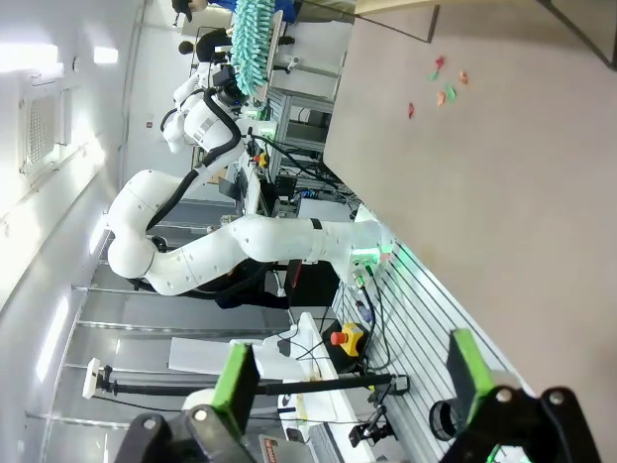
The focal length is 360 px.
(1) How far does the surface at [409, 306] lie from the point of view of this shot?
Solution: Somewhere near 80.8cm.
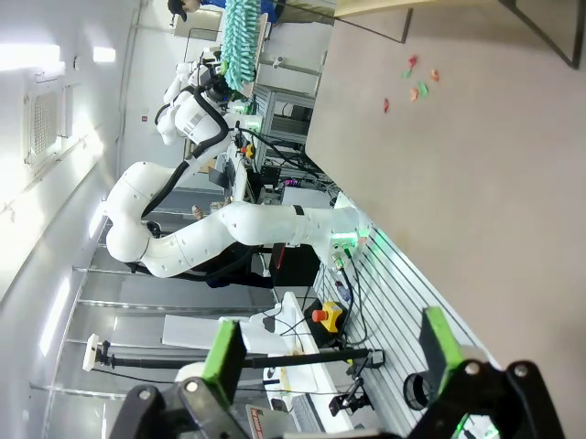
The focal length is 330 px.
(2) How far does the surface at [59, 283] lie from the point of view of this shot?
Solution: Somewhere near 281.9cm.
